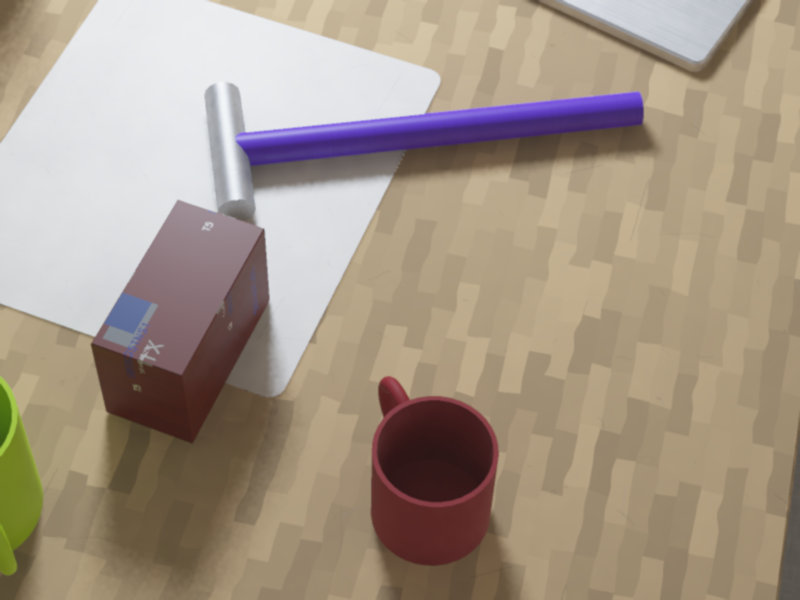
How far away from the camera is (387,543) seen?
3.513ft

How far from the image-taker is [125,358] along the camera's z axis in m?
1.056

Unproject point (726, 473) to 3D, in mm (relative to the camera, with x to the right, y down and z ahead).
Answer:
(211, 112, 1113)

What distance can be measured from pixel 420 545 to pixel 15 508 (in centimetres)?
24.7

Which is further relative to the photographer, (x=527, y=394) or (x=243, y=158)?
(x=243, y=158)

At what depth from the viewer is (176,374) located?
1048 millimetres

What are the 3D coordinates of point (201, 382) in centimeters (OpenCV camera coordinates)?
(-12.6, 5.2, 108.9)

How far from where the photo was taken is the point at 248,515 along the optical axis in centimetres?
108.8

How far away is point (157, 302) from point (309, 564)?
0.621 ft

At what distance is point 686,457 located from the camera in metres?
1.119

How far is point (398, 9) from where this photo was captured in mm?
1341

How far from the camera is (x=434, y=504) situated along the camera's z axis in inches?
39.65

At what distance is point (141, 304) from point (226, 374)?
90mm

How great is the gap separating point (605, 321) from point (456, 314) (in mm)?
102

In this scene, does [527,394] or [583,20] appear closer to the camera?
[527,394]

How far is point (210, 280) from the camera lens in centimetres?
108.8
